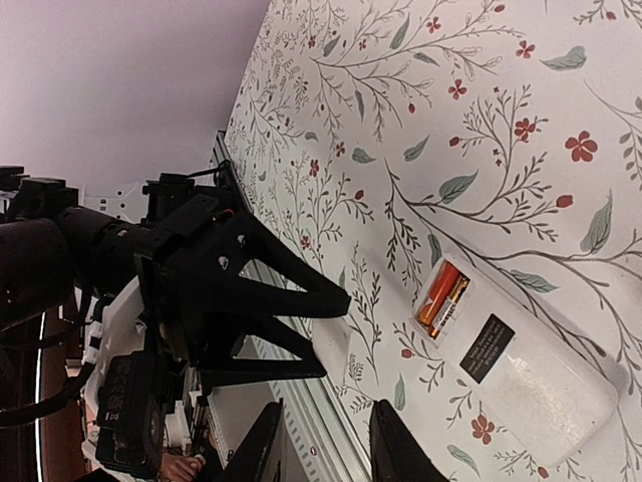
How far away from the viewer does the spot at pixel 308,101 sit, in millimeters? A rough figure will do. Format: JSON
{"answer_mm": 363}

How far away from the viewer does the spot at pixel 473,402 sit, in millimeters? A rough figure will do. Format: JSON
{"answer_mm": 180}

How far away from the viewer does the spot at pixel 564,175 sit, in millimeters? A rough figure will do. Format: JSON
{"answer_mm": 142}

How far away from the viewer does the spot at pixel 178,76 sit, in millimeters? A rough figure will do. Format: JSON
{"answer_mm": 567}

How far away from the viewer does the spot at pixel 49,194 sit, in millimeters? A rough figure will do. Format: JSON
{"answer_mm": 196}

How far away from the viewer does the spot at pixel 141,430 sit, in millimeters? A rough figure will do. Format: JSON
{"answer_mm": 103}

